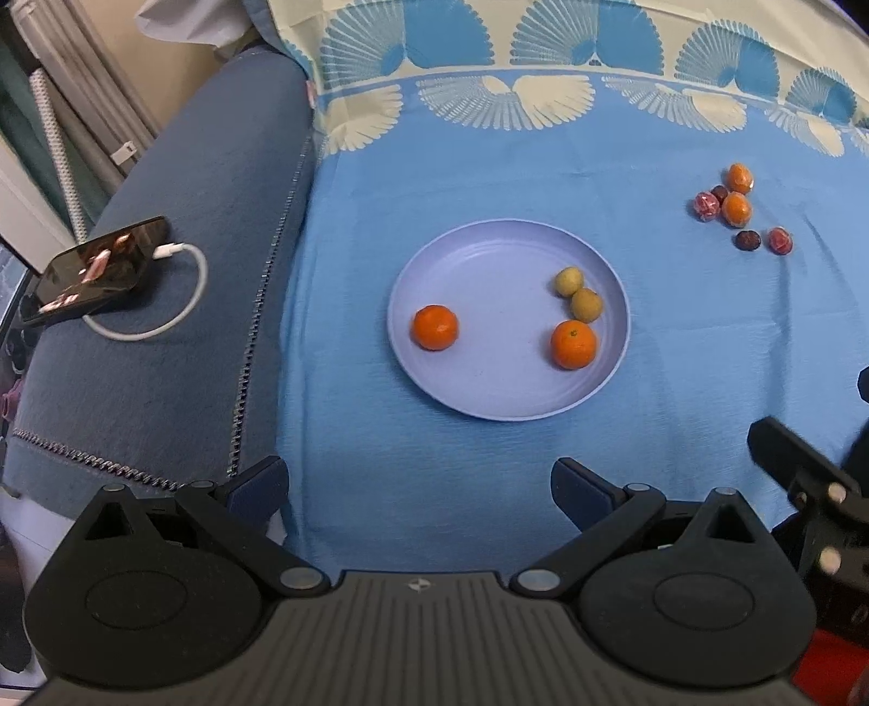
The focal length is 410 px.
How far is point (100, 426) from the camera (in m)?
0.191
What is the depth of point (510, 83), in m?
0.511
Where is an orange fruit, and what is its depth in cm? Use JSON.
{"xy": [574, 341], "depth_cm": 28.9}
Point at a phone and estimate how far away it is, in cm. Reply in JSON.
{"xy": [92, 275], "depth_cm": 22.4}
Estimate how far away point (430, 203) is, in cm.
43.0
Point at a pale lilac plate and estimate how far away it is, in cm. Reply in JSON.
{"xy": [490, 270], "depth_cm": 36.1}
